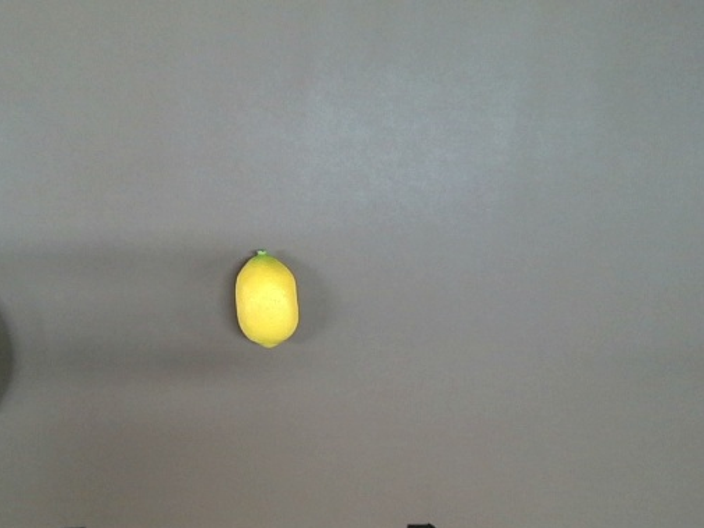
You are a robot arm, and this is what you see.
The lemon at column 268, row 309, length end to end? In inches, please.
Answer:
Approximately 3.6 in
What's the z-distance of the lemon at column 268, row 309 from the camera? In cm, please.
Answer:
Approximately 49.9 cm
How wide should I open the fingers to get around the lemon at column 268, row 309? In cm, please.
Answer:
Approximately 5.6 cm
